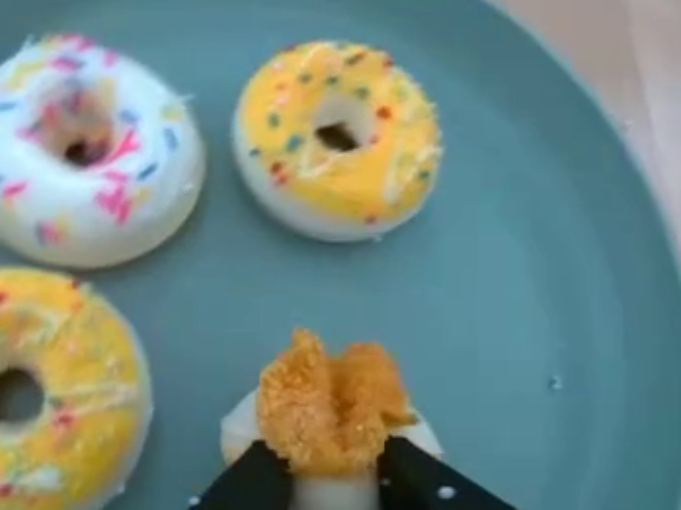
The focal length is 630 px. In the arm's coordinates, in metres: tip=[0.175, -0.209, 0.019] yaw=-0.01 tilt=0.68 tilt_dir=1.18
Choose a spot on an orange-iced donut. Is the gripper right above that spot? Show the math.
Orange-iced donut: at (332, 407)
Going straight down, the gripper lands at: (323, 453)
Gap right in the image ≈ -0.001 m
Gap up in the image ≈ 0.006 m
Image right, in the arm's axes = (cos(yaw), sin(yaw)) = (cos(-0.01), sin(-0.01)) = (1.000, -0.010)
Image up, in the arm's axes = (-sin(yaw), cos(yaw)) = (0.010, 1.000)
Move = gap right * image right + gap up * image up = -0.001 * (1.000, -0.010) + 0.006 * (0.010, 1.000) = (-0.001, 0.006) m
Goal = tip + move = (0.175, -0.209) + (-0.001, 0.006) = (0.174, -0.203) m
Length of the move = sqrt((-0.001)^2 + 0.006^2) = 0.006 m
Lined up (within 0.02 m)? 0.006 < 0.02, so yes
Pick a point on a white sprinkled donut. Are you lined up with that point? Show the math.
White sprinkled donut: at (82, 145)
Going straight down, the gripper lands at: (323, 453)
Gap right in the image ≈ -0.045 m
Gap up in the image ≈ 0.065 m
Image right, in the arm's axes = (cos(yaw), sin(yaw)) = (cos(-0.01), sin(-0.01)) = (1.000, -0.010)
Image up, in the arm's axes = (-sin(yaw), cos(yaw)) = (0.010, 1.000)
Move = gap right * image right + gap up * image up = -0.045 * (1.000, -0.010) + 0.065 * (0.010, 1.000) = (-0.044, 0.065) m
Goal = tip + move = (0.175, -0.209) + (-0.044, 0.065) = (0.131, -0.144) m
Length of the move = sqrt((-0.044)^2 + 0.065^2) = 0.078 m
Lined up (within 0.02 m)? 0.078 >= 0.02, so no
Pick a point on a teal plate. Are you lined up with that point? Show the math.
Teal plate: at (572, 356)
Going straight down, the gripper lands at: (323, 453)
Gap right in the image ≈ 0.069 m
Gap up in the image ≈ 0.026 m
Image right, in the arm's axes = (cos(yaw), sin(yaw)) = (cos(-0.01), sin(-0.01)) = (1.000, -0.010)
Image up, in the arm's axes = (-sin(yaw), cos(yaw)) = (0.010, 1.000)
Move = gap right * image right + gap up * image up = 0.069 * (1.000, -0.010) + 0.026 * (0.010, 1.000) = (0.069, 0.025) m
Goal = tip + move = (0.175, -0.209) + (0.069, 0.025) = (0.244, -0.184) m
Length of the move = sqrt(0.069^2 + 0.025^2) = 0.073 m
Lined up (within 0.02 m)? 0.073 >= 0.02, so no
